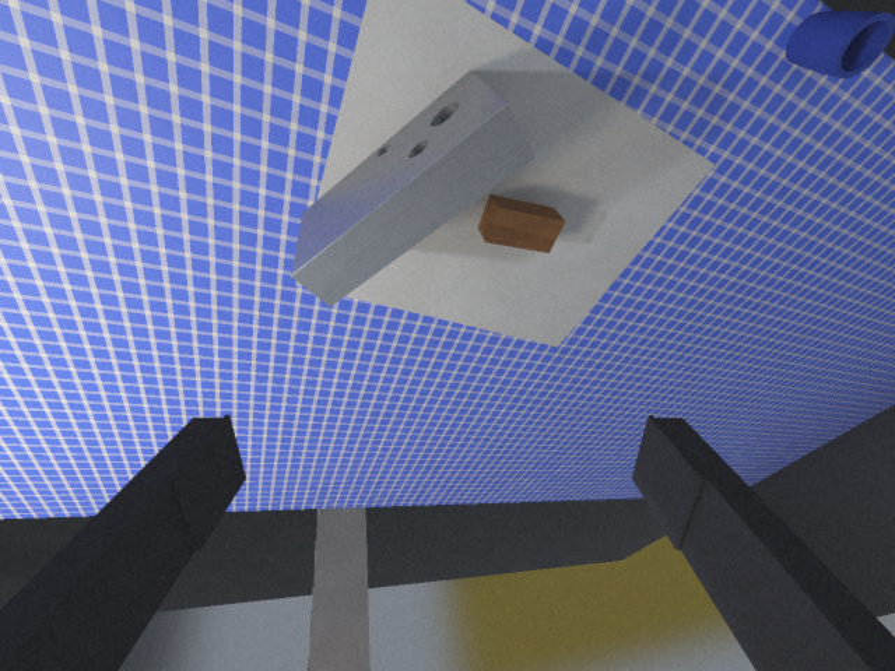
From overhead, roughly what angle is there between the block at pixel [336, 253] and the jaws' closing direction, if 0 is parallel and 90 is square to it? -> ~35°
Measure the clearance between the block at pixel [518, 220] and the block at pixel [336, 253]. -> ~0.044 m
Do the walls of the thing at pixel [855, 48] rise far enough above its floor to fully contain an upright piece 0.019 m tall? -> yes
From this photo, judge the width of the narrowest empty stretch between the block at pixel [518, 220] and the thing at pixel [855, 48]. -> ~0.168 m
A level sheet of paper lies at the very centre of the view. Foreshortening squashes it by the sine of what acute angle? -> ~45°
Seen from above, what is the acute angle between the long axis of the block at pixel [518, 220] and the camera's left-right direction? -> ~16°
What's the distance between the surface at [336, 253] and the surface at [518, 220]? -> ~0.136 m
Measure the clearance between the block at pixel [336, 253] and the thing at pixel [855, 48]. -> ~0.195 m
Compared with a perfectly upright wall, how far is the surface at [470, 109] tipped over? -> ~0°
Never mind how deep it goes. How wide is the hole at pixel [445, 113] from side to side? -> ~0.019 m
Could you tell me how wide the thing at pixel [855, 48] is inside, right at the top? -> ~0.024 m
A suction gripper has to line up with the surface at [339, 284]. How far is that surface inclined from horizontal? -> ~0°
